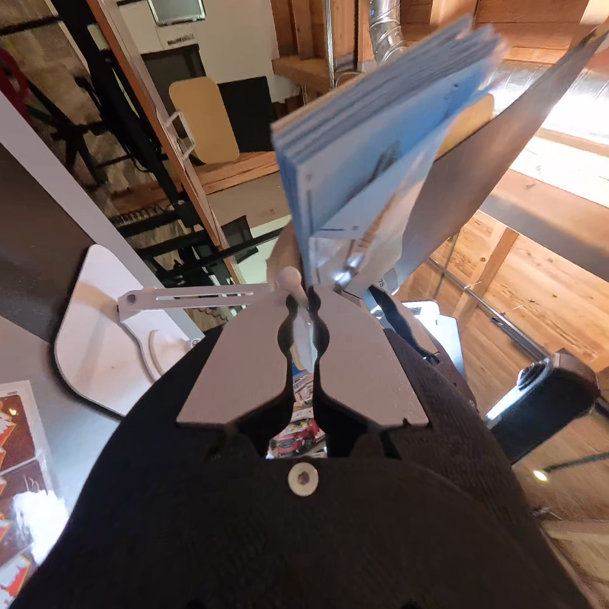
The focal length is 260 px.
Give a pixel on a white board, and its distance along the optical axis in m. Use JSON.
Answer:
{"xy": [99, 329], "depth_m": 0.202}

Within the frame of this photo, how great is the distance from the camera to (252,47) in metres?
4.921

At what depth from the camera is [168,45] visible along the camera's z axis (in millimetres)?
4366

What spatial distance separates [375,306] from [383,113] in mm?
206

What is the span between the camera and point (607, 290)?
2.089m

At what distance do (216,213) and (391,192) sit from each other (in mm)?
4797

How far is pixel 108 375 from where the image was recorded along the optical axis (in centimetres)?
19.1

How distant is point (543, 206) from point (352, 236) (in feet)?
7.424

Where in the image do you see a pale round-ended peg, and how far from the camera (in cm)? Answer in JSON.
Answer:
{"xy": [290, 280], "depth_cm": 11.4}

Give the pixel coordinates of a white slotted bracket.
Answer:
[197,296]

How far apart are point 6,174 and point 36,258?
6.4 centimetres

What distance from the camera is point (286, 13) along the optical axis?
476.8 cm

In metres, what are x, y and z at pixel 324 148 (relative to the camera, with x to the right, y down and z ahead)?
(0.008, -0.063, 0.103)

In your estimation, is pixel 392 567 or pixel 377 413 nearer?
pixel 392 567

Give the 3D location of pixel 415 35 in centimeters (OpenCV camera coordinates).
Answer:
(119.4, -288.5, 273.6)

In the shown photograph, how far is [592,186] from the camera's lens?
149.7 cm

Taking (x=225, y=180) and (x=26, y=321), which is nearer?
(x=26, y=321)

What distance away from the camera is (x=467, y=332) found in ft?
12.406

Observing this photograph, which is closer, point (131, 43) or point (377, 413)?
point (377, 413)

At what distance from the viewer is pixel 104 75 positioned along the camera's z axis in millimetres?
1004
